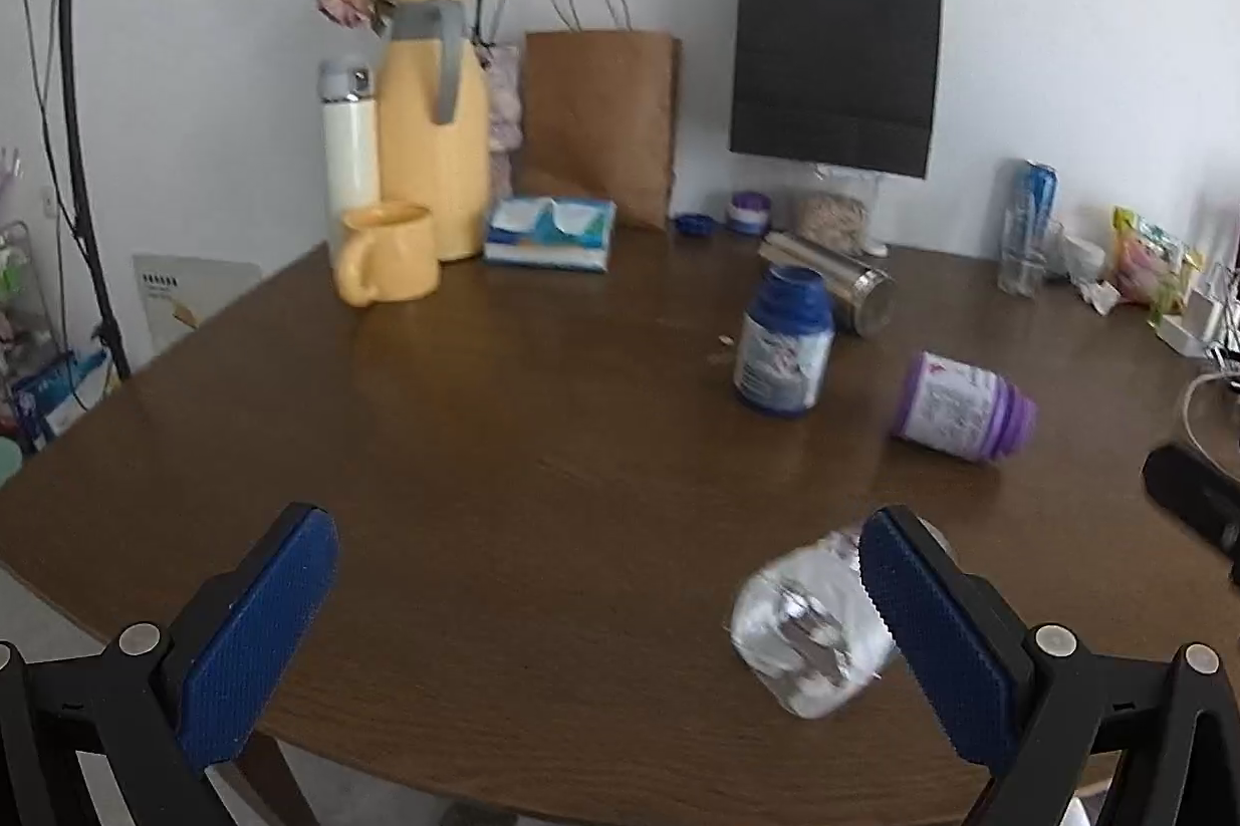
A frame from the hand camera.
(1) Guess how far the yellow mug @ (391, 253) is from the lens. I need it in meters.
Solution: The yellow mug @ (391, 253) sits about 0.553 m away.
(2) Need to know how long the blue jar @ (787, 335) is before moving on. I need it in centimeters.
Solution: It comes to about 10.5 cm.
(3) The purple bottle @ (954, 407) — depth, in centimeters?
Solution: Close to 35.6 cm.
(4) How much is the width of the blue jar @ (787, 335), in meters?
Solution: Looks like 0.062 m.
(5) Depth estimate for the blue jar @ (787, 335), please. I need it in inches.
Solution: Its depth is about 15.7 in.
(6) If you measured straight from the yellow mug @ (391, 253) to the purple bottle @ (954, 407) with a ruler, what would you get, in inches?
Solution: roughly 19.1 in
